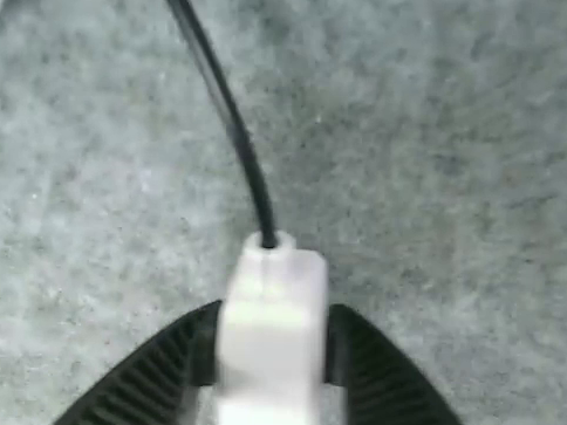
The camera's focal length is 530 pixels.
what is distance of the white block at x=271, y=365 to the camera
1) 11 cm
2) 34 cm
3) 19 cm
1
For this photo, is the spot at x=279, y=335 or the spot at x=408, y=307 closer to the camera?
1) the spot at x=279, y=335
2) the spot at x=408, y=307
1
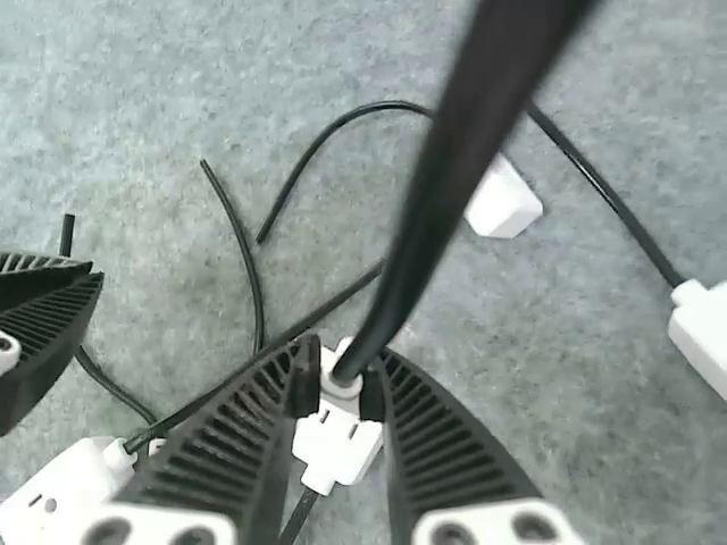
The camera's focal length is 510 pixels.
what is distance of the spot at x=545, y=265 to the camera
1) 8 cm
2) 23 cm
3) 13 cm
2
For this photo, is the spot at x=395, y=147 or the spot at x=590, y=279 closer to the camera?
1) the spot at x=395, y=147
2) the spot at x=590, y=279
2
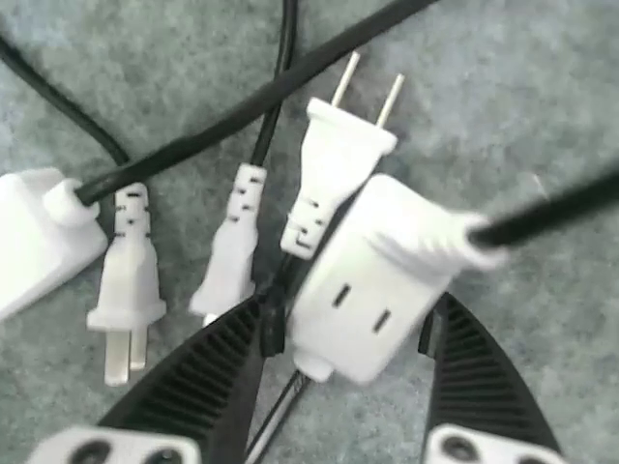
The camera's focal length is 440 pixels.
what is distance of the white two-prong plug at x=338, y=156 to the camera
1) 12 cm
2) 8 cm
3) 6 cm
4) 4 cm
1
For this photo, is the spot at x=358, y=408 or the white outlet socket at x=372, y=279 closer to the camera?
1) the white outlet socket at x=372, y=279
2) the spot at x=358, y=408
1
